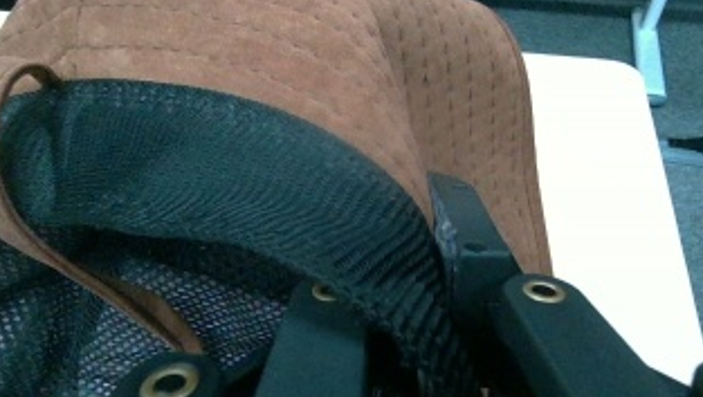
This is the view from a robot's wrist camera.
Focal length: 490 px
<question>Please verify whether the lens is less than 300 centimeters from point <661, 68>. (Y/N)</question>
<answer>Y</answer>
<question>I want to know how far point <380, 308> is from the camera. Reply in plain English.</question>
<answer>Somewhere near 7 centimeters.</answer>
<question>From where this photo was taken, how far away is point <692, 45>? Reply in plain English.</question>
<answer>About 148 centimeters.</answer>
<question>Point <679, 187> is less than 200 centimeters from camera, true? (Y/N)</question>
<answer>Y</answer>
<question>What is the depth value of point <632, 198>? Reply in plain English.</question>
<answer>The camera is 33 centimeters from point <632, 198>.</answer>
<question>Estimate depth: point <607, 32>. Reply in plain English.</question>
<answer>Around 156 centimeters.</answer>
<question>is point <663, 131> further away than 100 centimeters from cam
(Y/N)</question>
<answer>Y</answer>
